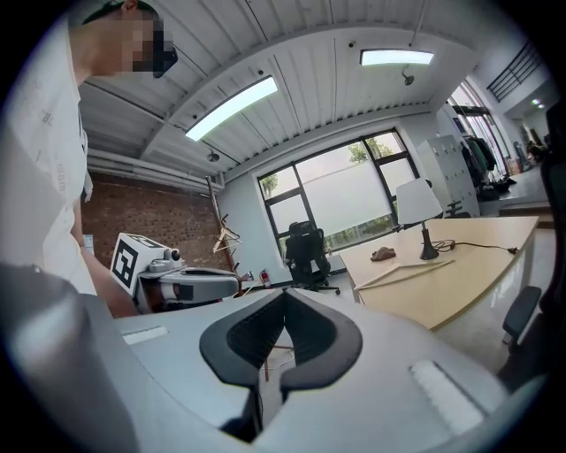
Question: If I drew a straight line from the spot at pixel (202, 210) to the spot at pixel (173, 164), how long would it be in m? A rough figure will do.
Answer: 1.1

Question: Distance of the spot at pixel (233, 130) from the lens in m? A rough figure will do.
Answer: 1.9

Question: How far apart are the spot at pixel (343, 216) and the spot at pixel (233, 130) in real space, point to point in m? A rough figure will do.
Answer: 2.6

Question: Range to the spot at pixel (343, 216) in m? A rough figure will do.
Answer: 2.7

